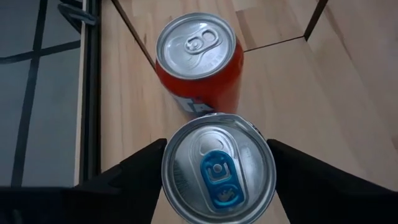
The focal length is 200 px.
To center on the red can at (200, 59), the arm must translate left.
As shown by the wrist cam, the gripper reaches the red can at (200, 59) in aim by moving up.
